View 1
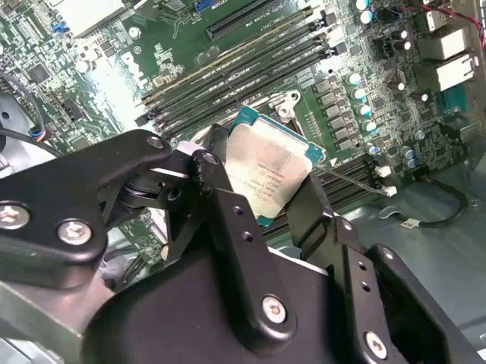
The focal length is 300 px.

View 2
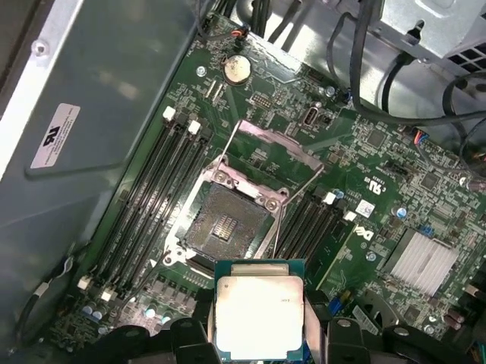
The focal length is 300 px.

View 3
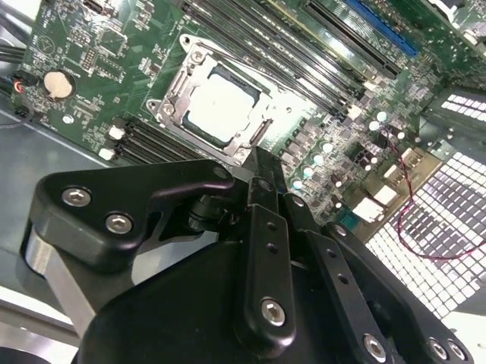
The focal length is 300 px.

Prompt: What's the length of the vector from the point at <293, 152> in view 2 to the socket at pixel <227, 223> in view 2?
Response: 7.9 cm

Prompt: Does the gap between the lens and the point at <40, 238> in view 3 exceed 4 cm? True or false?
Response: true

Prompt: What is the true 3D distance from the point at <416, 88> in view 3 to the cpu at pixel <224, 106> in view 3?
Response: 15.8 cm

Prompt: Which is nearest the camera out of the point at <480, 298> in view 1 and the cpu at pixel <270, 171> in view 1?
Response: the cpu at pixel <270, 171> in view 1

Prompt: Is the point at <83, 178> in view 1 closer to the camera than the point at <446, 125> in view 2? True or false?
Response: true

